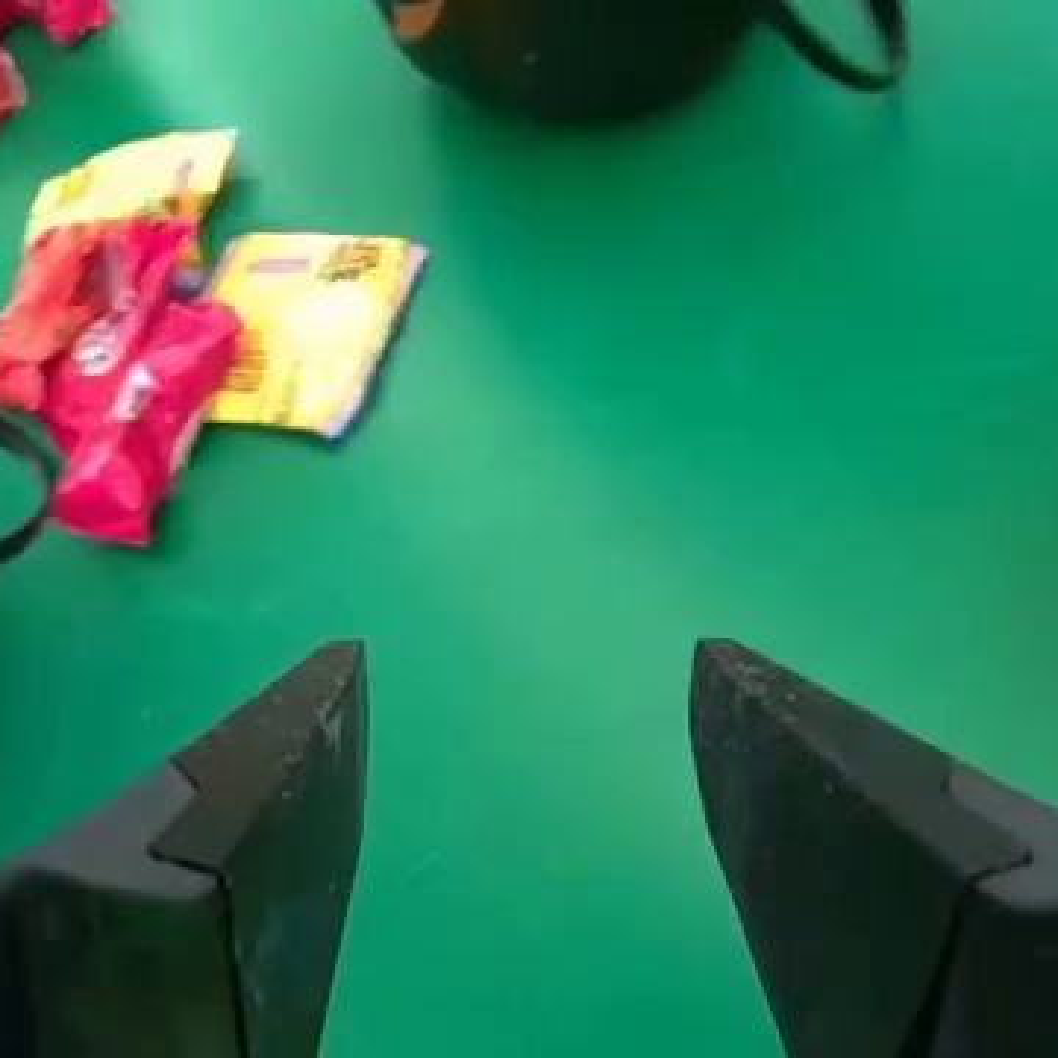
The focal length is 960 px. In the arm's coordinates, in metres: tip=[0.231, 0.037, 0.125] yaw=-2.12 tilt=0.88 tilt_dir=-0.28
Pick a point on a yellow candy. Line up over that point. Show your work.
Yellow candy: at (312, 289)
Spot straight below the gripper: (664, 853)
Offset right in the picture ≈ -0.097 m
Offset up in the picture ≈ 0.183 m
Picture right, in the arm's axes = (cos(yaw), sin(yaw)) = (cos(-2.12), sin(-2.12)) = (-0.522, -0.853)
Picture up, in the arm's axes = (-sin(yaw), cos(yaw)) = (0.853, -0.522)
Move = offset right × picture right + offset up × picture up = -0.097 × (-0.522, -0.853) + 0.183 × (0.853, -0.522) = (0.207, -0.013) m
Goal = tip + move = (0.231, 0.037) + (0.207, -0.013) = (0.438, 0.024) m
Distance to move = √(0.207² + (-0.013)²) = 0.207 m
Lined up already (within 0.02 m)? 0.207 ≥ 0.02, so no
